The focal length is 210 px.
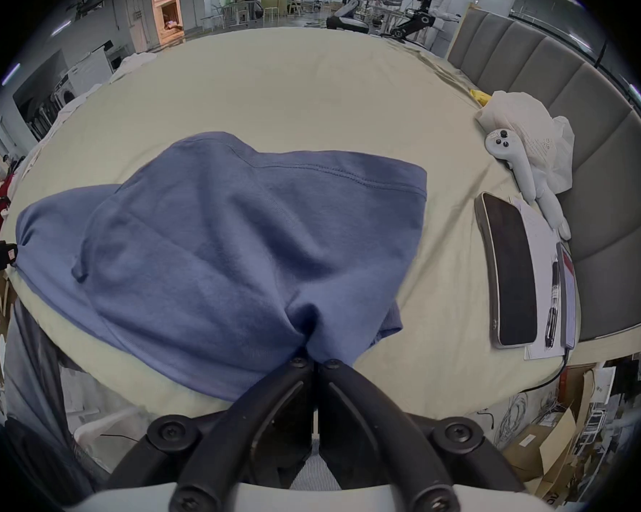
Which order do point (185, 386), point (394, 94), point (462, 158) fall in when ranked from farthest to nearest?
point (394, 94), point (462, 158), point (185, 386)

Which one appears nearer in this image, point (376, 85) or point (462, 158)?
point (462, 158)

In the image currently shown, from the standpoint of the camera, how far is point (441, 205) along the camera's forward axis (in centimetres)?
16.3

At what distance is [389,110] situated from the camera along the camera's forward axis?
0.215 m

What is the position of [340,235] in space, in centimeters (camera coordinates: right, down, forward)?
(1.2, -1.2, 11.9)

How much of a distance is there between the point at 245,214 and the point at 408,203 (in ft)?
0.332

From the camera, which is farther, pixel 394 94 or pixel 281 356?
pixel 394 94

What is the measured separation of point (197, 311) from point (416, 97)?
0.397m

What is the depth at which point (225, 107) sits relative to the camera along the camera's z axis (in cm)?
18.8

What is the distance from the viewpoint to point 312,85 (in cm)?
22.1

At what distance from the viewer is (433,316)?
0.128 meters

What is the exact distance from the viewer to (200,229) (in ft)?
0.350

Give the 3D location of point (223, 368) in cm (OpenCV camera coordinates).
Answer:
(-5.5, 6.3, 9.5)

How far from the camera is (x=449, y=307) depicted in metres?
0.132

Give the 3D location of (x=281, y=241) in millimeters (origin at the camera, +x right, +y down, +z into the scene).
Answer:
(-21, -8, 111)

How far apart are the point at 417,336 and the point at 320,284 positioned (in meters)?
0.078

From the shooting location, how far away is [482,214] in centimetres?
16.8

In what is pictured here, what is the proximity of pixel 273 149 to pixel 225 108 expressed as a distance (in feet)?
0.365

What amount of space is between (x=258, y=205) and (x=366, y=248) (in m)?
0.067

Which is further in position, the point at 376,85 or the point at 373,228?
the point at 376,85

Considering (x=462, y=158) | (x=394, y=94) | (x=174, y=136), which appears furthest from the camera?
(x=394, y=94)

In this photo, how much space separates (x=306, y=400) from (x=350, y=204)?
110 mm

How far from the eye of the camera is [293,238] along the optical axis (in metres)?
0.110
